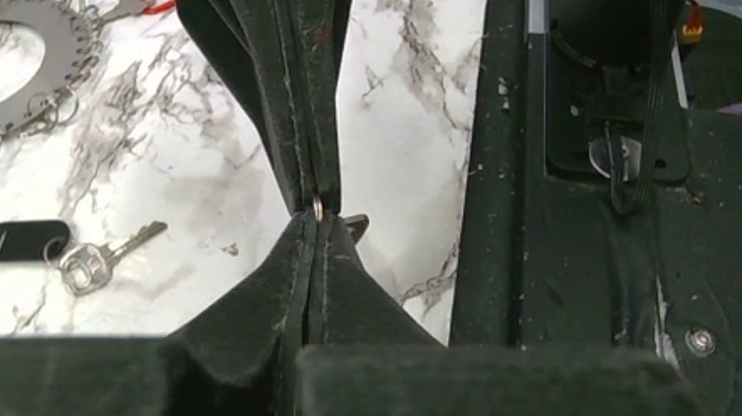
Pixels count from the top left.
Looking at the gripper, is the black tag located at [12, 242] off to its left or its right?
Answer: Looks like left.
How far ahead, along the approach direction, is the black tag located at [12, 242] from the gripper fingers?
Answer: I'd say 92 mm.
